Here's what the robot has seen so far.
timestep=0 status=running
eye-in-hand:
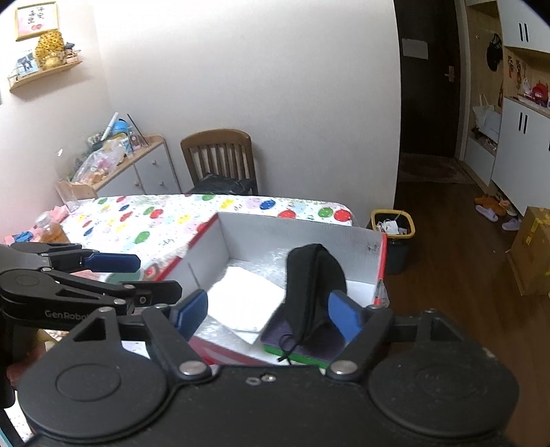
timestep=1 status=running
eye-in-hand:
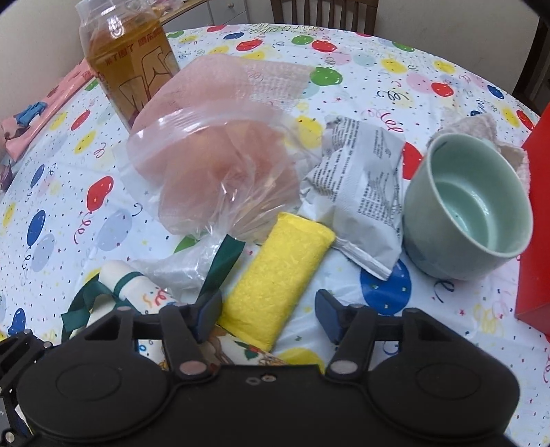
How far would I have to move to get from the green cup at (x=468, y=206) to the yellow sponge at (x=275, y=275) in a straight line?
6.2 in

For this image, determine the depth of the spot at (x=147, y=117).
5.2 in

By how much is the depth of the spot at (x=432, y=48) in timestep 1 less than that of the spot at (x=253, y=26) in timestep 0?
7.8 in

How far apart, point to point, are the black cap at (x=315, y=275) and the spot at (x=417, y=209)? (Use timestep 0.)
71.3 in

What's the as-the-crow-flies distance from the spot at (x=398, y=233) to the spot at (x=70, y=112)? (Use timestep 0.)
74.7 in

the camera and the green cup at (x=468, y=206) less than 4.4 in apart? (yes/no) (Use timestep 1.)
no

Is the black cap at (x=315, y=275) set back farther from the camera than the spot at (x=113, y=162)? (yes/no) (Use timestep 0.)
no

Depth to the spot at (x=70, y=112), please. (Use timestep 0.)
37.9 in

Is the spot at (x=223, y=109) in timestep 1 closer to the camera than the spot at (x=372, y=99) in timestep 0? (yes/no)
yes

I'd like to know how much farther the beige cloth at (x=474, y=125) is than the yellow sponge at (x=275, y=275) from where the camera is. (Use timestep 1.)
1.1 in

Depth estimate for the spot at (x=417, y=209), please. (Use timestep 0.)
67.9 in

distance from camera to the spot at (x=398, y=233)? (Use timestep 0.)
47.8 in

